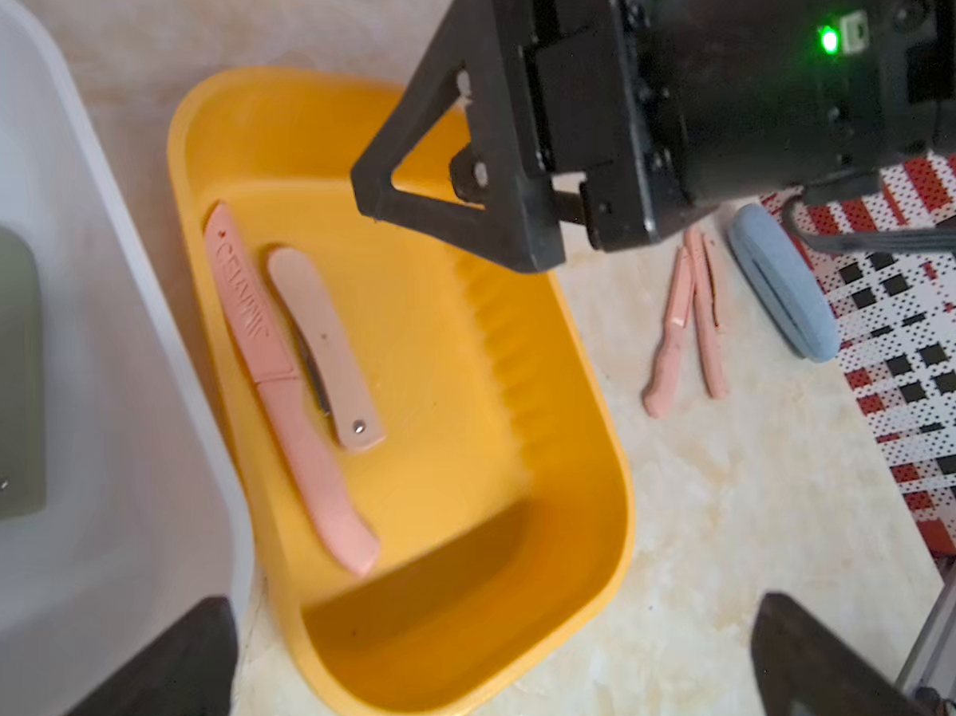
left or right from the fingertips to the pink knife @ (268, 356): left
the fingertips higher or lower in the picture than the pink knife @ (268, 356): lower
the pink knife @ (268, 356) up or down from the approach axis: down
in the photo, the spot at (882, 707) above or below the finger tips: below
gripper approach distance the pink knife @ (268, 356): 14.6 centimetres
